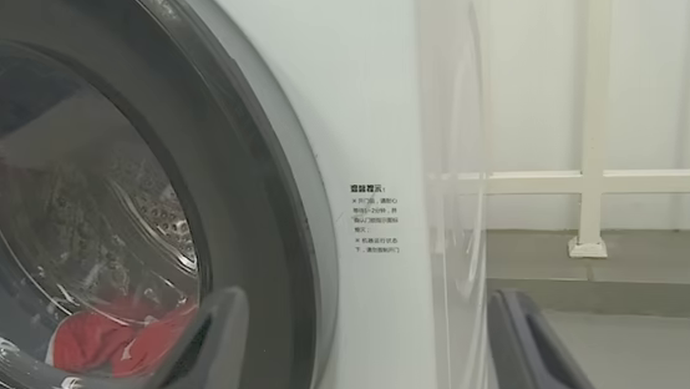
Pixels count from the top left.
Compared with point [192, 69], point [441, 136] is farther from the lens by 8.1 centimetres.
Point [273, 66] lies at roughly 38.6 centimetres from the camera.
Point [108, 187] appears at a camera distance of 54.3 centimetres.
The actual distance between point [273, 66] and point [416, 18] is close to 9.2 centimetres.
